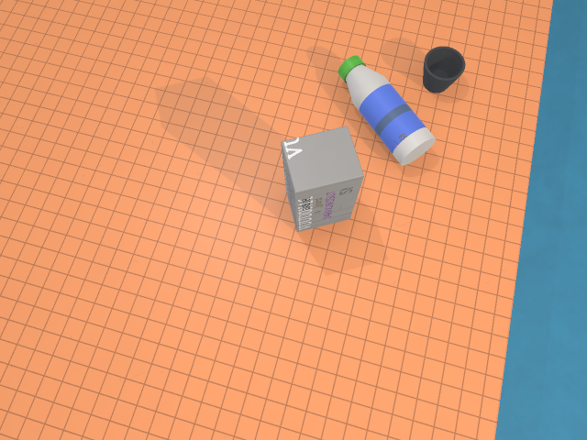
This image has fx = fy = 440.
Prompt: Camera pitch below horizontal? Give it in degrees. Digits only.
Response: 72

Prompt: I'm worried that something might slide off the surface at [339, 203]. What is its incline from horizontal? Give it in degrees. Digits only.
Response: 90

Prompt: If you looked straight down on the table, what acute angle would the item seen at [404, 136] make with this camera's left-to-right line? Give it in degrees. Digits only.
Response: 58

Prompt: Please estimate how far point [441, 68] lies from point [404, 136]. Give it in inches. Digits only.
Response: 5

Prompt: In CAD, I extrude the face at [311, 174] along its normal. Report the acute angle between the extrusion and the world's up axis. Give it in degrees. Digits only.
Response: 0

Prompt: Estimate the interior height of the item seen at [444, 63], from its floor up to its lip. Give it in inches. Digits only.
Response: 1

